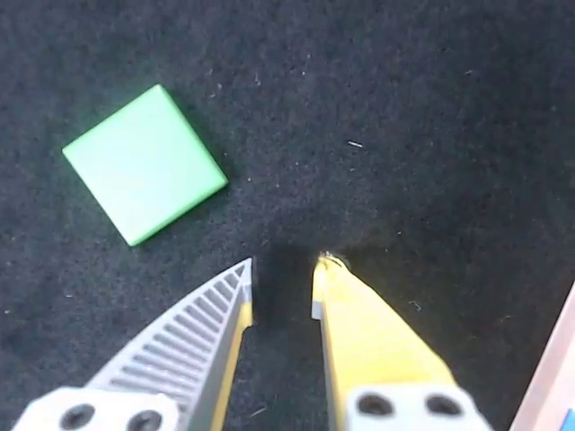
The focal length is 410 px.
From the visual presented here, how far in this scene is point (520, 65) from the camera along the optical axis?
133mm

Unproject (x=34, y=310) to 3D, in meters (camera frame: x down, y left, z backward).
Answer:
(0.032, 0.079, -0.133)

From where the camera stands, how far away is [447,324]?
0.138 meters

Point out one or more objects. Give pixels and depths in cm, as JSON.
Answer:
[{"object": "green square", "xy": [144, 164], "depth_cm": 11.8}]

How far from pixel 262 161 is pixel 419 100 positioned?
54mm

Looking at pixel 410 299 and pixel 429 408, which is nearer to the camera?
pixel 429 408

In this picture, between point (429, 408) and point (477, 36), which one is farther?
point (477, 36)

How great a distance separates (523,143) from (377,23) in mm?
61

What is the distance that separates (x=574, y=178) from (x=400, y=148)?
59 millimetres

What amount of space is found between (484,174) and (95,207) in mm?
126

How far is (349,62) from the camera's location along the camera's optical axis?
0.130 meters

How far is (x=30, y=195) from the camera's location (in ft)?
0.426

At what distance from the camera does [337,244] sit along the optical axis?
134mm

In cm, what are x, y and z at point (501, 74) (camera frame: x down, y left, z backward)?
(-4.4, -7.2, -13.3)

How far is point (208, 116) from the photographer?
0.130 metres

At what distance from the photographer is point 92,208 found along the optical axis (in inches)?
5.14

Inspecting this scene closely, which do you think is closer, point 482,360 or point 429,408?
point 429,408

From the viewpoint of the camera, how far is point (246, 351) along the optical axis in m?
0.136
